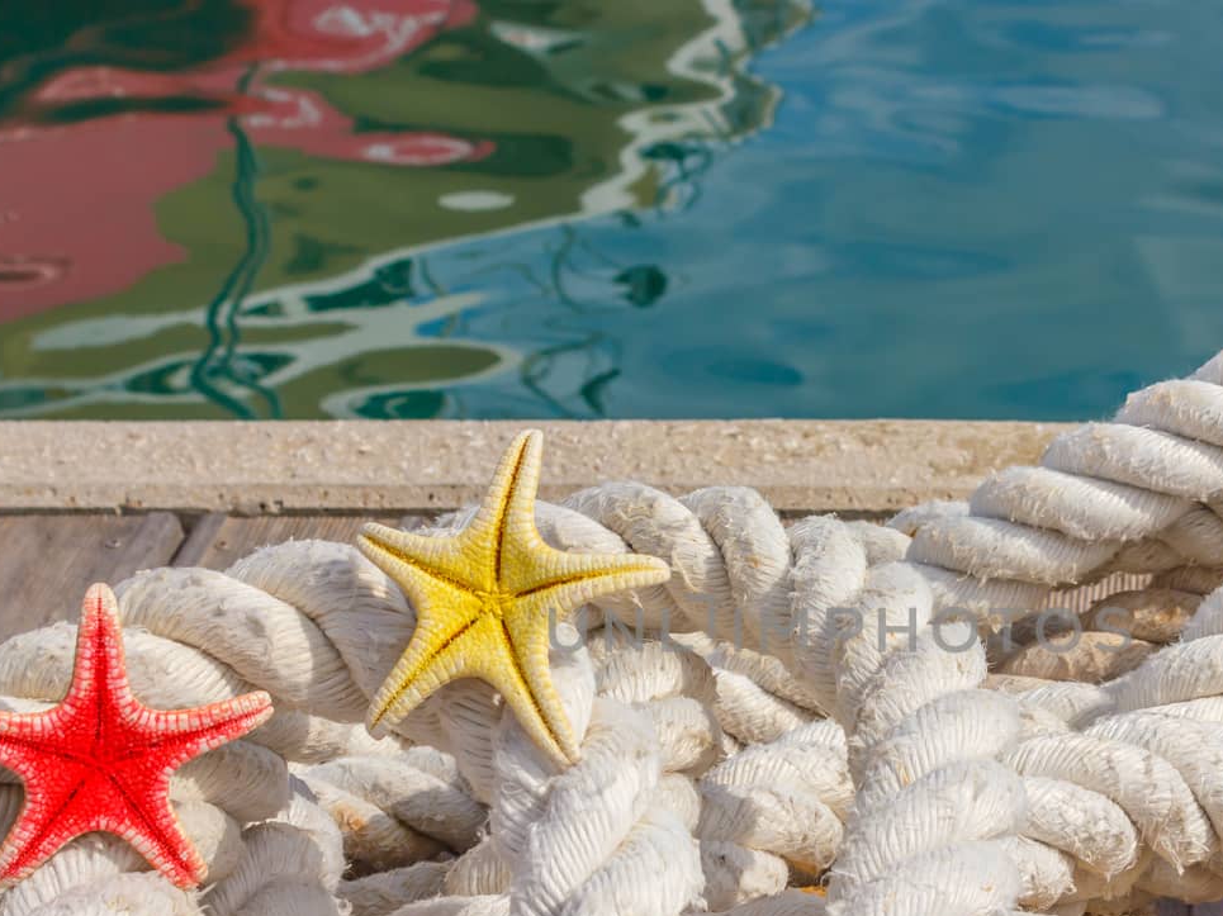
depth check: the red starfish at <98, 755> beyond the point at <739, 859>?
No
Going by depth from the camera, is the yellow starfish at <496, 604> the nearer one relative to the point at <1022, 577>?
Yes
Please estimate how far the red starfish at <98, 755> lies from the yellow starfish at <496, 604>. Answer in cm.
12.3
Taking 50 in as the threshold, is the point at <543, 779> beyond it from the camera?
No
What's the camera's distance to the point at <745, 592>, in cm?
84.5
